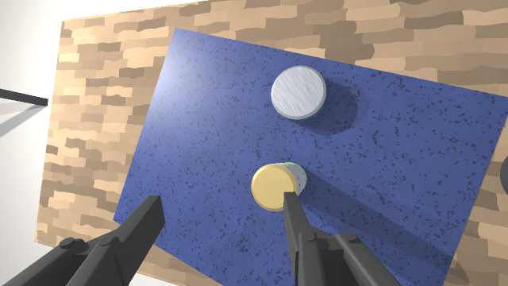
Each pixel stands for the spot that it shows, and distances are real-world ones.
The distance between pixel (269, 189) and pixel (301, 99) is 16.1 centimeters.
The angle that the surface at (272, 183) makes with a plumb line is 90 degrees.
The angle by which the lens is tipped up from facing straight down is 18 degrees.
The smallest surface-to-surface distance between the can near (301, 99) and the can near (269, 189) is 6.7 centimeters.
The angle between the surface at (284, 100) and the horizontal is 0 degrees.
